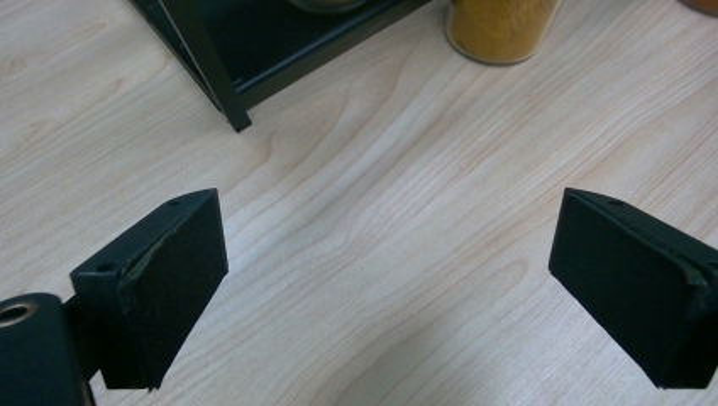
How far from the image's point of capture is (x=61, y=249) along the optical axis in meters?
0.177

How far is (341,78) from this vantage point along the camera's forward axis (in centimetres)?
22.0

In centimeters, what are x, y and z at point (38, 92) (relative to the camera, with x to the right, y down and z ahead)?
(-20.1, -7.0, 22.8)

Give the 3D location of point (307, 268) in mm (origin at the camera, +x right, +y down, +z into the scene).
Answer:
(-24, 29, 168)

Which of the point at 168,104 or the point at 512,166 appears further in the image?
the point at 168,104

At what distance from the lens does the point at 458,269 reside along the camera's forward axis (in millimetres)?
165

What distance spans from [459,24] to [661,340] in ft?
0.638

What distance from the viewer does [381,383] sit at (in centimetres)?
14.5

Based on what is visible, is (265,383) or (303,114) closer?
(265,383)

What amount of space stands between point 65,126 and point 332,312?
0.193 metres

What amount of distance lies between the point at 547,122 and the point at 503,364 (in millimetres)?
129

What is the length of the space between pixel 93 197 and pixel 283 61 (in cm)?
12.4

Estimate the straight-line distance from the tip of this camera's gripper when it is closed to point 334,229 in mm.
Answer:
69

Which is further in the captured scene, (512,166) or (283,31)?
(283,31)

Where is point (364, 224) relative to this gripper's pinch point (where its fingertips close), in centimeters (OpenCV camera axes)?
(-0.7, 0.8, 6.5)

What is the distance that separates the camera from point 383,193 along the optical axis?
18.3 centimetres

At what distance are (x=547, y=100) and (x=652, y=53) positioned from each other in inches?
3.11

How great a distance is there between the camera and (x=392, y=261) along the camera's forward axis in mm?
168

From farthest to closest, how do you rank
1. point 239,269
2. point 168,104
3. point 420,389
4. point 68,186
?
point 168,104
point 68,186
point 239,269
point 420,389

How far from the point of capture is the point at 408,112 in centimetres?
20.6

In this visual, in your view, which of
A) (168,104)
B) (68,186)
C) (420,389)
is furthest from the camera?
(168,104)

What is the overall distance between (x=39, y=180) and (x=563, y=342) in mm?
269

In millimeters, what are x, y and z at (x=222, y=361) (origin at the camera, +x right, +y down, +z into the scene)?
(-56, 65, 151)

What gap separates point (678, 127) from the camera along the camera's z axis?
19.4 cm

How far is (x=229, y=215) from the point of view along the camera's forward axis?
0.181 meters

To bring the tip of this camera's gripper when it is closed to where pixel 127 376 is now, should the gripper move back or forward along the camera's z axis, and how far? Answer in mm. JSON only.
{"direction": "back", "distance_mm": 46}

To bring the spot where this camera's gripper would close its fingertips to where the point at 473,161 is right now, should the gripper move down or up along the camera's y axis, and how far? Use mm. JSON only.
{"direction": "up", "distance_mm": 24}
